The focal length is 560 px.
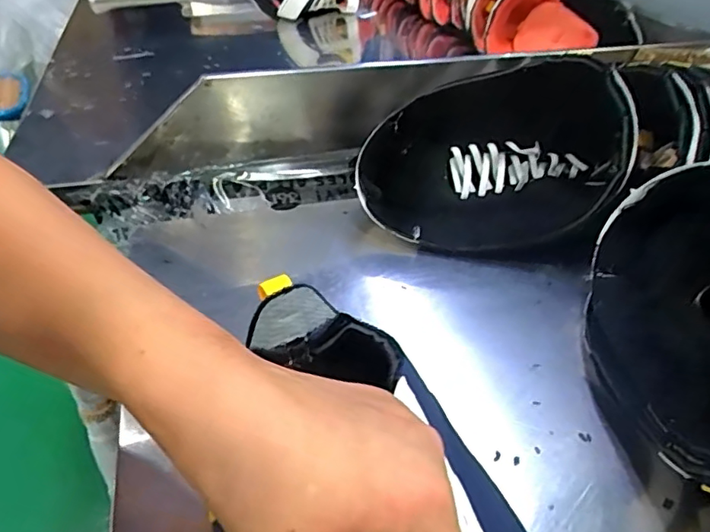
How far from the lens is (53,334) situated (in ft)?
0.672

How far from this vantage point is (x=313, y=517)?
16.8cm

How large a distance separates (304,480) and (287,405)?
0.025m

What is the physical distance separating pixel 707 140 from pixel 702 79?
54 mm

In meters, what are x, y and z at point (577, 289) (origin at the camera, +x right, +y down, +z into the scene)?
(0.175, 0.018, 0.437)

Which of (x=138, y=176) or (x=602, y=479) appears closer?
(x=602, y=479)

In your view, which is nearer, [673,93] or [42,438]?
[673,93]

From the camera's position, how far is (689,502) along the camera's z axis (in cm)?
30.6

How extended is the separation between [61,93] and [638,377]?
803mm

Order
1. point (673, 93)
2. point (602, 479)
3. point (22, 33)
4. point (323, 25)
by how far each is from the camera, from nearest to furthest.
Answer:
point (602, 479), point (673, 93), point (323, 25), point (22, 33)

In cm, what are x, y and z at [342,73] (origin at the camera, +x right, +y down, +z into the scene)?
(-1.2, -18.4, 53.1)

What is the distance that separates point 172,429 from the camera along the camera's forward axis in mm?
176

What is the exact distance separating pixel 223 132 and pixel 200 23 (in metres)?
1.139

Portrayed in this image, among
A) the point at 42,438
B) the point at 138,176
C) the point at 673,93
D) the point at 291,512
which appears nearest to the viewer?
the point at 291,512

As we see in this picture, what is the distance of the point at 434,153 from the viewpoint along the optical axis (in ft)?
1.687

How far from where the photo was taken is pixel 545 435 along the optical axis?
329 mm

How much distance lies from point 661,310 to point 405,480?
275mm

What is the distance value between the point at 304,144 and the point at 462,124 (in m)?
0.164

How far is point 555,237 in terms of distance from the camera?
1.511 ft

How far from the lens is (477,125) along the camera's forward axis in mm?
504

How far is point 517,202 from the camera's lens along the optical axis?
1.637 ft

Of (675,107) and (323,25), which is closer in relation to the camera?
(675,107)

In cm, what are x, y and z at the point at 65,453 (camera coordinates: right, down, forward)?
(-49.2, 31.8, 94.6)
